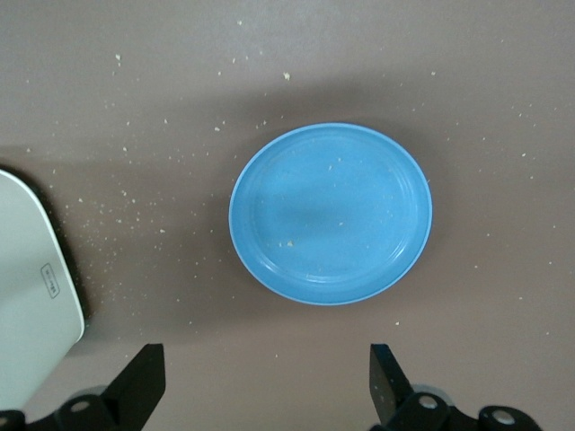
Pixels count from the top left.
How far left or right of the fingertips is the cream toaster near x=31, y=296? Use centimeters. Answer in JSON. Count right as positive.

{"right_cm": -23.7}

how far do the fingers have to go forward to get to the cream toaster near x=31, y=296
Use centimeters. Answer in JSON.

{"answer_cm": 16.3}

